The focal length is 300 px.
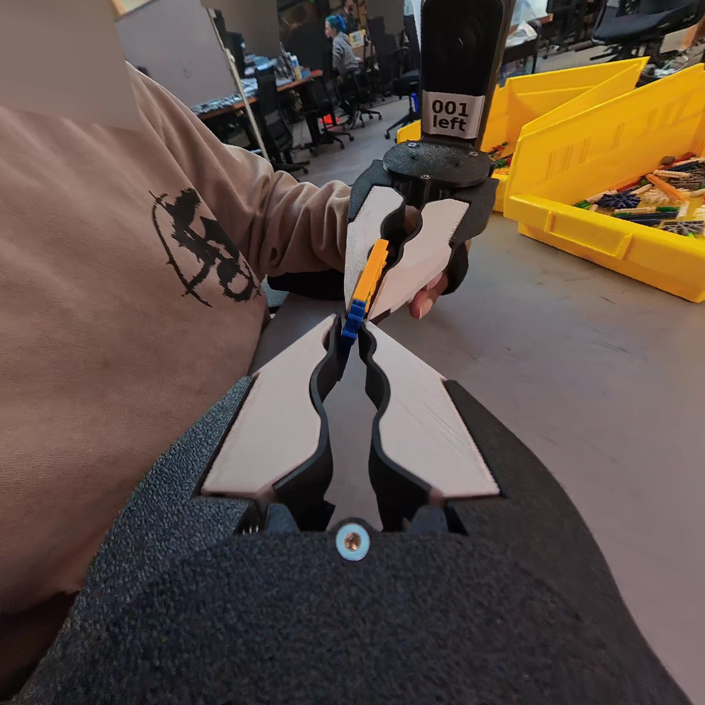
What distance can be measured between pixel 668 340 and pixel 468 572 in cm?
28.0

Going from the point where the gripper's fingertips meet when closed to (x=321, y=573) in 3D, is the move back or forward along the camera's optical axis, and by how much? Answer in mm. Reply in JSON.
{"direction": "back", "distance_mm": 105}

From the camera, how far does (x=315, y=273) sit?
392 millimetres

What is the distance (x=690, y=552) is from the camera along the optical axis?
141 mm

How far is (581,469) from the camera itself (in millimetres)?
176

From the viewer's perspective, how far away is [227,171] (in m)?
0.36

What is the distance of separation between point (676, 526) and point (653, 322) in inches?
6.26

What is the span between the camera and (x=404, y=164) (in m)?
0.20

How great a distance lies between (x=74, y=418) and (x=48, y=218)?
12.9 cm

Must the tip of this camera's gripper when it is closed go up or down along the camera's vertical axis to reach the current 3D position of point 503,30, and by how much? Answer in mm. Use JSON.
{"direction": "up", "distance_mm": 145}

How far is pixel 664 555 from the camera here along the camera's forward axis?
0.14 metres

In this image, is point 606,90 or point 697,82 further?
point 606,90

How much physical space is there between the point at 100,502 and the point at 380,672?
0.763 ft

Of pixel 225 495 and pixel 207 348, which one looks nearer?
pixel 225 495

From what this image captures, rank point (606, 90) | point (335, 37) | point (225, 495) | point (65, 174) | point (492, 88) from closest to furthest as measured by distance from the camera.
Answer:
point (225, 495)
point (492, 88)
point (65, 174)
point (606, 90)
point (335, 37)

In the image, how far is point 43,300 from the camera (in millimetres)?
180

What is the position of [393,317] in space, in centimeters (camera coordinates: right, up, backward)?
(4.3, 3.7, -31.6)

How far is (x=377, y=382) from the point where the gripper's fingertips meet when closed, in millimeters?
56

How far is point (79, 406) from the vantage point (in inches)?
7.27

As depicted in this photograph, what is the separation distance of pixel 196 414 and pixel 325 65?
4.85 metres

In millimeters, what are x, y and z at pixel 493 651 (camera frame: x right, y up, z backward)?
(19, -41, -40)

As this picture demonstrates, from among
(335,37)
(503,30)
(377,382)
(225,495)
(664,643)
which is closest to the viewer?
(225,495)

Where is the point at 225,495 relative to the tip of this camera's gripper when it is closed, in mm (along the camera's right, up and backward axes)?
(-27, -45, 89)

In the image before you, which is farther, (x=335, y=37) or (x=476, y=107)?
(x=335, y=37)

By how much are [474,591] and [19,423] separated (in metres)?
0.23

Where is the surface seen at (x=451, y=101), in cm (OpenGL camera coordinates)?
(6.2, 15.7, -18.6)

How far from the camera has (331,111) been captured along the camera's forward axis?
3921 mm
